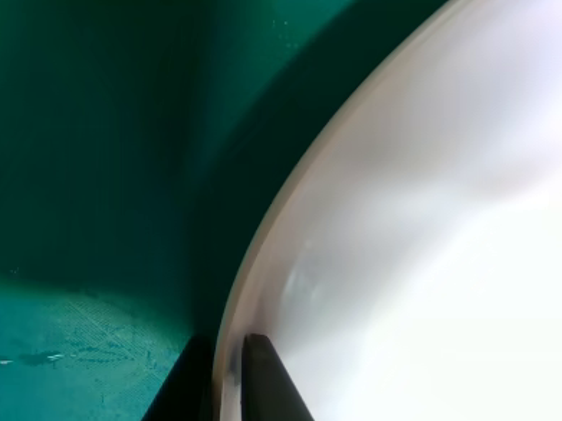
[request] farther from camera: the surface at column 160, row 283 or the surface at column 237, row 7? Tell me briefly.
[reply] The surface at column 160, row 283, by depth.
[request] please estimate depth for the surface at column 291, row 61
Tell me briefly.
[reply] 7.2 cm or so.
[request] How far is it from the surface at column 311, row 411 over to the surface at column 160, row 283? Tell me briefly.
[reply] Best guess: 4.6 cm.
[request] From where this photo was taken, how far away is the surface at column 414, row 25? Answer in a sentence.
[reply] It's roughly 7.5 cm from the lens.
